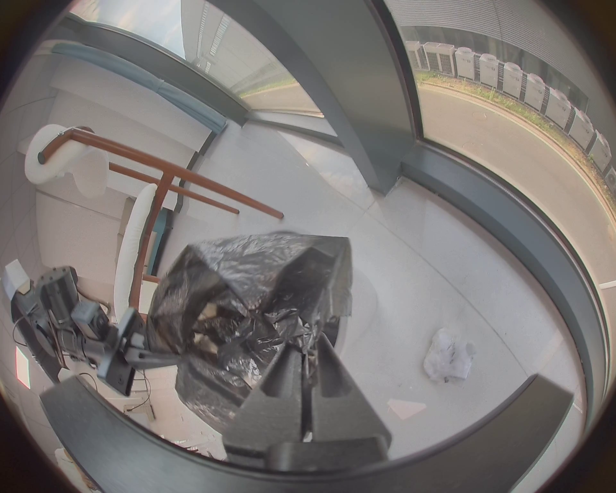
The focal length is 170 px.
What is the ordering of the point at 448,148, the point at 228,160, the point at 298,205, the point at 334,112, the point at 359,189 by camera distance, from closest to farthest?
the point at 334,112
the point at 448,148
the point at 359,189
the point at 298,205
the point at 228,160

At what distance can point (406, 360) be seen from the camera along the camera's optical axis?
0.275m

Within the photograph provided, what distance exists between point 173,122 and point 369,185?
2.455 metres

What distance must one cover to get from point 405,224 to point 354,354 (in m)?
0.326

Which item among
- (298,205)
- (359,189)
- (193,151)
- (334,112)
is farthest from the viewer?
(193,151)

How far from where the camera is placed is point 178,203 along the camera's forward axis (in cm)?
187.8

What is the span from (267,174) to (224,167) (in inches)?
27.04

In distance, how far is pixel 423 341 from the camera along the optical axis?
268 millimetres

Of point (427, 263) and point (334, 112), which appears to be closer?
point (334, 112)

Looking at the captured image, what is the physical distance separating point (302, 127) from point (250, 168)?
1.373ft

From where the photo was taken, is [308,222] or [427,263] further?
[308,222]

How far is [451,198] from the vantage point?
0.275 metres

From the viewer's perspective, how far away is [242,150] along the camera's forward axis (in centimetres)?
103.8

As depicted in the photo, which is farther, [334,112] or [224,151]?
[224,151]

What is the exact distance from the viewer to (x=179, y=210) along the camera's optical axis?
6.269 ft

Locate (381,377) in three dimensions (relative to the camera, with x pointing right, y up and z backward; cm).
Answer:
(16.5, -29.1, -29.1)

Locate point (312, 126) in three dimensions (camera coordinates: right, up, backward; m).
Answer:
(0.020, 0.457, -0.550)

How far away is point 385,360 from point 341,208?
397 millimetres

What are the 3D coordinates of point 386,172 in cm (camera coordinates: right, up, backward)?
(17.2, 16.2, -32.4)

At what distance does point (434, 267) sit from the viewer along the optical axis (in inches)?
11.46

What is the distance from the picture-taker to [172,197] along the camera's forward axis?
1865mm

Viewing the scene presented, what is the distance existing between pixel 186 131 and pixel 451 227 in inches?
104.18

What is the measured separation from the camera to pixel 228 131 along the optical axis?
4.876 ft
